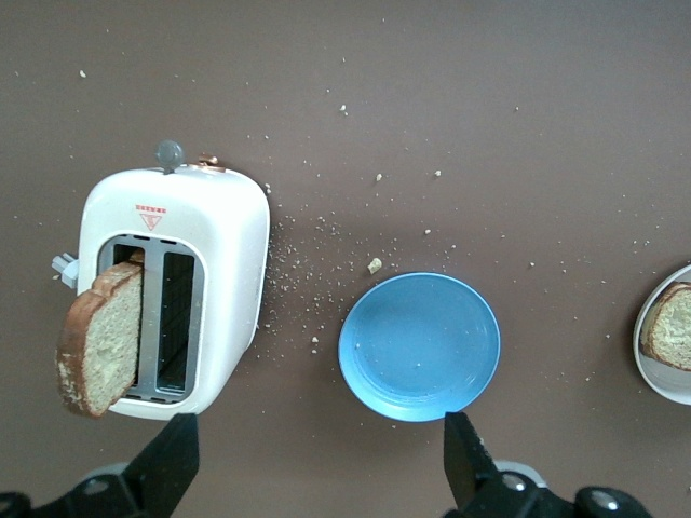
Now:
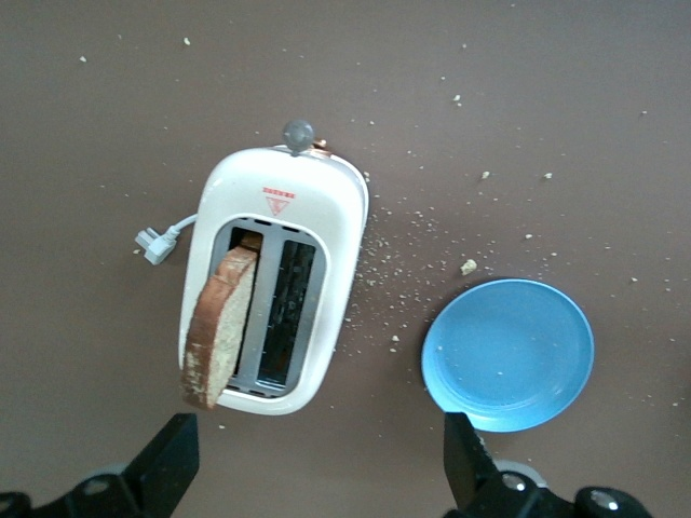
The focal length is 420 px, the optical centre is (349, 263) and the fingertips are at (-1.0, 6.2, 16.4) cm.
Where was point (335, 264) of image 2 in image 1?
[212, 271]
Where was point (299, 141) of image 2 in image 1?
[169, 160]
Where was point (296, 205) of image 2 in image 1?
[168, 219]
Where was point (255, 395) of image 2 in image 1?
[156, 402]
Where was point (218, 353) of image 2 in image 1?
[97, 362]
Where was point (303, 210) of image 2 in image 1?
[176, 223]
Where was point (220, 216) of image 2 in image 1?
[100, 234]
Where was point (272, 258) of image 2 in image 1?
[155, 270]
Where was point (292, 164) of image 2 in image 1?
[161, 181]
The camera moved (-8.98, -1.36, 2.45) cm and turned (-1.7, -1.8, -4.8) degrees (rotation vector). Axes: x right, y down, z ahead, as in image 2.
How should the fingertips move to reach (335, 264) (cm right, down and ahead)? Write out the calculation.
Same point in image 1: (212, 271)
Lens distortion: small
Without the rotation = (212, 271) rotated by (1.7, 1.8, 4.8) degrees = (227, 248)
Shift in x = 227 − 335 = -108 px
Pixels from centre = 227 − 349 = -122 px
Depth = (focal length × move right − pixels from centre × move ahead) ÷ shift = (420 × (-8.98) − (-122) × 2.45) ÷ (-108) = (-3771.6 − (-298.9)) ÷ (-108) = -3472.7 ÷ (-108) = 32.2 cm
Right of the camera = (x − centre x) × depth ÷ focal length = (335 − 349) × 32.2 ÷ 420 = -1.1 cm
Down from the camera = (y − centre y) × depth ÷ focal length = (264 − 263) × 32.2 ÷ 420 = 0.1 cm
From the fingertips = (right, down, depth) − fingertips = (-1.1, 0.1, 32.2) − (-1.0, 6.2, 16.4) = (-0.1, -6.1, 15.8) cm
Between the fingers? no
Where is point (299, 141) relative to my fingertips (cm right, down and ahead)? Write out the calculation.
Same point in image 1: (169, 160)
Lens distortion: small
Without the rotation = (169, 160) rotated by (1.7, 1.8, 4.8) degrees = (193, 134)
Shift in x = 193 − 299 = -106 px
Pixels from centre = 193 − 349 = -156 px
Depth = (focal length × move right − pixels from centre × move ahead) ÷ shift = (420 × (-8.98) − (-156) × 2.45) ÷ (-106) = (-3771.6 − (-382.2)) ÷ (-106) = -3389.4 ÷ (-106) = 32.0 cm
Right of the camera = (x − centre x) × depth ÷ focal length = (299 − 349) × 32.0 ÷ 420 = -3.8 cm
Down from the camera = (y − centre y) × depth ÷ focal length = (141 − 263) × 32.0 ÷ 420 = -9.3 cm
From the fingertips = (right, down, depth) − fingertips = (-3.8, -9.3, 32.0) − (-1.0, 6.2, 16.4) = (-2.8, -15.5, 15.6) cm
Between the fingers? no
